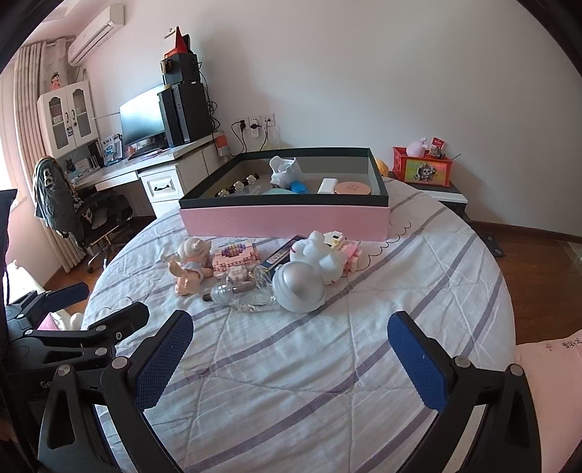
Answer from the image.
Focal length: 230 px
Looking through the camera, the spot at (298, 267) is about 18.7 centimetres away.
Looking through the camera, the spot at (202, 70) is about 117.0 centimetres away.
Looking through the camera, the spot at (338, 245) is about 23.2 centimetres away.
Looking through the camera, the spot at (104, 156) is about 161.5 centimetres away.
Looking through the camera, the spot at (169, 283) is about 23.9 centimetres away.
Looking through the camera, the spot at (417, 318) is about 16.6 centimetres away.
